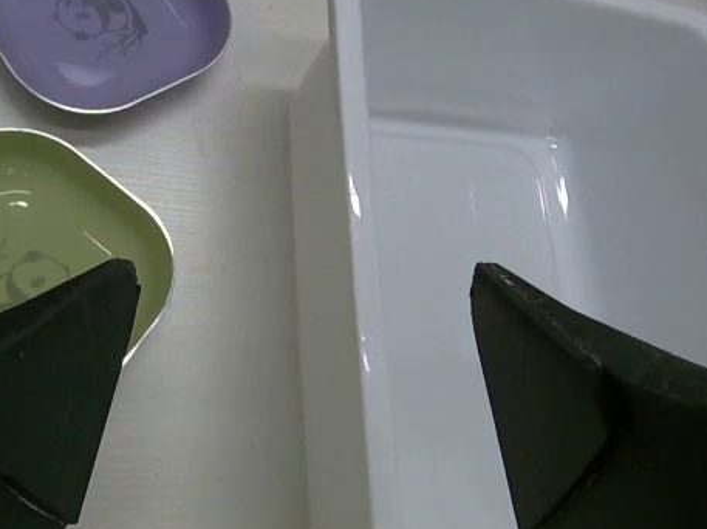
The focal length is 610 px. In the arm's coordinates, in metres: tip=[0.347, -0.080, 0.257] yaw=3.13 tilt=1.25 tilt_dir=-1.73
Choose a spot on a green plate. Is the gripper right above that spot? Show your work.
Green plate: at (10, 212)
Where the gripper would land: (143, 354)
Error right in the picture ≈ -0.084 m
Error up in the picture ≈ 0.076 m
Picture right, in the arm's axes = (cos(yaw), sin(yaw)) = (cos(3.13), sin(3.13)) = (-1.000, 0.012)
Picture up, in the arm's axes = (-sin(yaw), cos(yaw)) = (-0.012, -1.000)
Move = error right × picture right + error up × picture up = -0.084 × (-1.000, 0.012) + 0.076 × (-0.012, -1.000) = (0.083, -0.077) m
New position = tip + move = (0.347, -0.080) + (0.083, -0.077) = (0.430, -0.157) m
Length of the move = √(0.083² + (-0.077)²) = 0.113 m
Lined up (within 0.02 m)? 0.113 ≥ 0.02, so no
